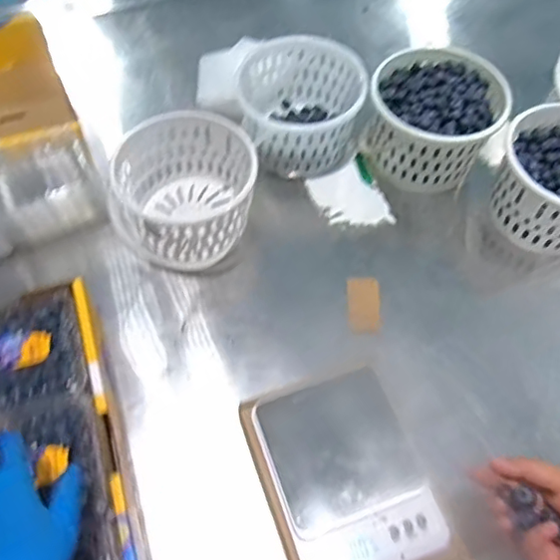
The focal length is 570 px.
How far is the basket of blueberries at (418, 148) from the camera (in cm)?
79.7
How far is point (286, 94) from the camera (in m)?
0.750
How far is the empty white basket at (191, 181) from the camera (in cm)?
73.2
